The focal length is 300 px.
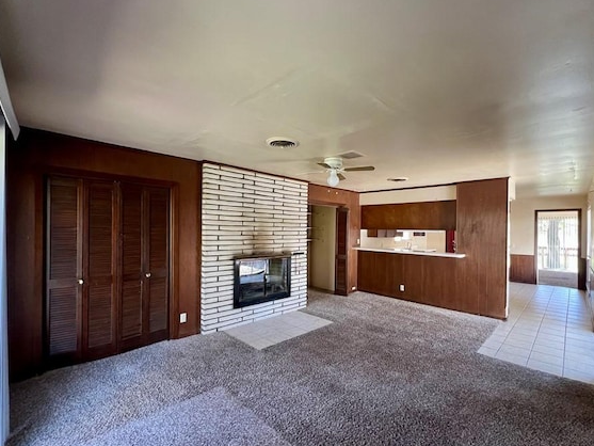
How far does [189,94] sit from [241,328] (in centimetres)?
336

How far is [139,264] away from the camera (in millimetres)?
3705

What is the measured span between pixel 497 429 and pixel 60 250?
13.8ft

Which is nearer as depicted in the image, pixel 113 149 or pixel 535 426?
pixel 535 426

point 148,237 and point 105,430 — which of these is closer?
point 105,430

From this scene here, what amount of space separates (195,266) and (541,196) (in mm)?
8849

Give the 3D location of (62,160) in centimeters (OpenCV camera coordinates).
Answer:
(-238, -63, 322)

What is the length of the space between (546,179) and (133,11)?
20.8 feet

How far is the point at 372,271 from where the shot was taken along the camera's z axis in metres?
6.71

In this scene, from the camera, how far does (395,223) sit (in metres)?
6.56

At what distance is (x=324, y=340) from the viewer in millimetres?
3897

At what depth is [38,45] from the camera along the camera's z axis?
1620 mm

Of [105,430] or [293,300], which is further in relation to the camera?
[293,300]

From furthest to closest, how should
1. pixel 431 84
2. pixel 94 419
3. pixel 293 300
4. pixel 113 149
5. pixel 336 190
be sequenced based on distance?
pixel 336 190
pixel 293 300
pixel 113 149
pixel 94 419
pixel 431 84

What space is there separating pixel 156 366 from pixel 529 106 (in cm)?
406

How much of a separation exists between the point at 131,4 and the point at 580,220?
33.9 ft

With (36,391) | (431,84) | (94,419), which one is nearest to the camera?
(431,84)

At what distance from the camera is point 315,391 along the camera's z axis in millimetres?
2672

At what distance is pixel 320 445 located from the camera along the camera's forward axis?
1.99 meters

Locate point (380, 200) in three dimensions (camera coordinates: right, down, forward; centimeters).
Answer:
(189, -51, 680)

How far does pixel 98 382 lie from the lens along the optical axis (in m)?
2.87

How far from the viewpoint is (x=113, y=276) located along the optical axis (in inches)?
137

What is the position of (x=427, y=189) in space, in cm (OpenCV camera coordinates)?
(264, -67, 605)
